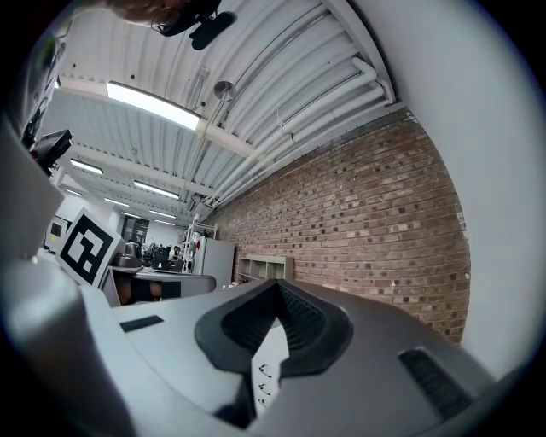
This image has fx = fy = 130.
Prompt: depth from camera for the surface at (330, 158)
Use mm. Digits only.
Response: 1185

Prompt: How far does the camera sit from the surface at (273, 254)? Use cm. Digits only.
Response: 146.1

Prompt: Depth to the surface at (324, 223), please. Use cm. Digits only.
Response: 109.1

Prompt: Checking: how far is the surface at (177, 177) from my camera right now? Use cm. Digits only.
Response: 249.0

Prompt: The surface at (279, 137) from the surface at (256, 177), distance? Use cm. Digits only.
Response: 78.4

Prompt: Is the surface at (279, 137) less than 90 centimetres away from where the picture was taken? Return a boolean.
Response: False

